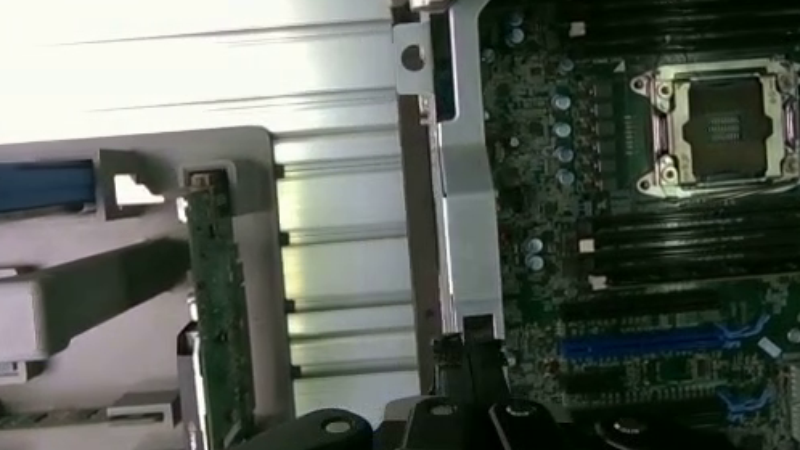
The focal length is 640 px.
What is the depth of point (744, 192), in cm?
35.4
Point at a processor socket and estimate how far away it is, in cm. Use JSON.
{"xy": [725, 116], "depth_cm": 35.1}
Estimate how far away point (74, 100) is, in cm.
36.8
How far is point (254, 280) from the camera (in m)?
0.368
